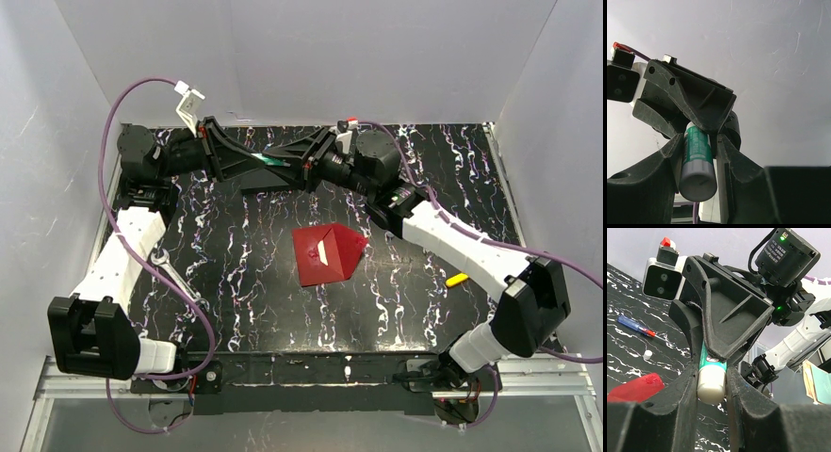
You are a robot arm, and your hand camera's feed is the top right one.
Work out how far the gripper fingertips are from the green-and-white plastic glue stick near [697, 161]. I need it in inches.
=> Roughly 1.2 inches
